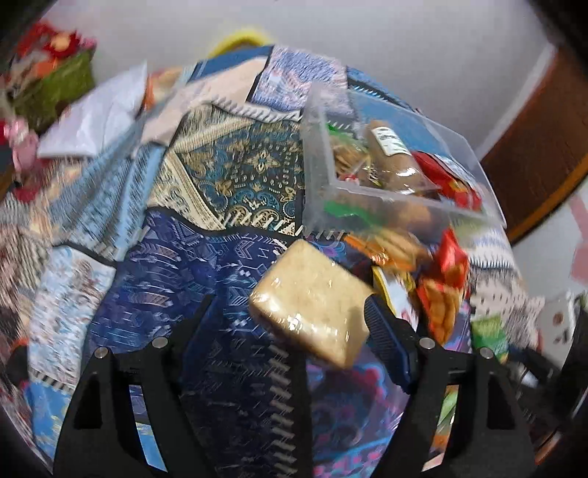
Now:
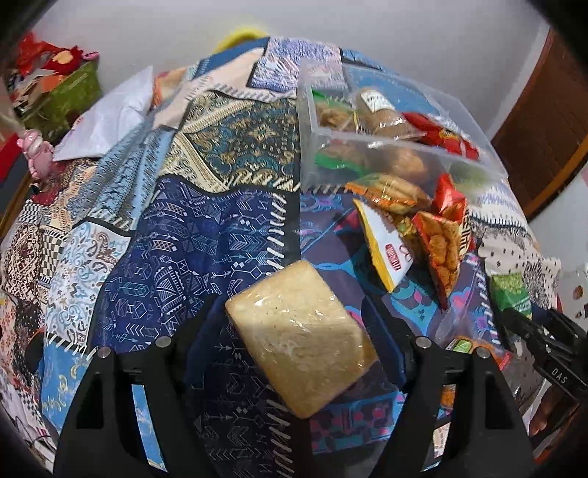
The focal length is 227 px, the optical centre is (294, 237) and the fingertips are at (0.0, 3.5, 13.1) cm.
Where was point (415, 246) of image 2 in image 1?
[415, 302]
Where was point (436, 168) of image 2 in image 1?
[440, 218]
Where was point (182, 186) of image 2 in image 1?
[174, 223]
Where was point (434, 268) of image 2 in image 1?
[431, 330]
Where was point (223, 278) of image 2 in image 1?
[223, 334]
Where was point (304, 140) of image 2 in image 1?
[311, 179]
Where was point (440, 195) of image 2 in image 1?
[442, 252]
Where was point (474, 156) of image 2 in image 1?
[478, 206]
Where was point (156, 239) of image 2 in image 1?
[149, 291]
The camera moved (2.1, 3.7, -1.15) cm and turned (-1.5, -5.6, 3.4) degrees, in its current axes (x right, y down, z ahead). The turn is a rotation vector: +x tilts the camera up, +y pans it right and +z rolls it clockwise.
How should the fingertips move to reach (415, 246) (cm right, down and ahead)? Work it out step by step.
Same point in image 1: (415, 302)
Lens distortion: too large to triangulate
Estimated depth ≈ 15.0 cm
Right of the camera ≈ 9.0 cm
Down from the camera ≈ 0.6 cm
Offset = (right, down, depth) - fingertips = (9.0, 0.6, 15.0) - (0.0, 3.5, 13.1) = (9.0, -2.9, 1.9) cm
Is that point where the fingertips would close? no
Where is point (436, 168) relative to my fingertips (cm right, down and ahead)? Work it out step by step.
Same point in image 1: (440, 218)
Lens distortion: significant, but it mostly cancels in the depth
Without the rotation = (440, 218) rotated by (1.5, 5.6, -3.4) degrees = (472, 200)
Shift in x = 472 - 436 = 36 px
Pixels from centre = 472 - 294 = 178 px
Depth = (focal length × move right - pixels from centre × move ahead) / shift = (227 × 2.1 - 178 × (-1.15)) / 36 = (476.7 - (-204.7)) / 36 = 681.4 / 36 = 18.9 cm
Right of the camera ≈ 14.4 cm
Down from the camera ≈ -7.0 cm
Offset = (right, down, depth) - fingertips = (14.4, -7.0, 18.9) - (0.0, 3.5, 13.1) = (14.4, -10.5, 5.8) cm
Is that point where the fingertips would close? no
